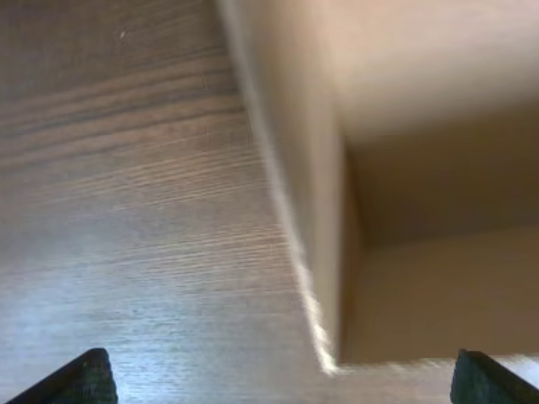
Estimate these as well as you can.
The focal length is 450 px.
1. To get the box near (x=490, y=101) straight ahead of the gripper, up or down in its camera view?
up
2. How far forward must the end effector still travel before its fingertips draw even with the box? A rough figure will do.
about 129 millimetres
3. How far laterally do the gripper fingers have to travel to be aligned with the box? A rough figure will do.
89 millimetres to the right
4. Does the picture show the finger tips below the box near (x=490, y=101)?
yes
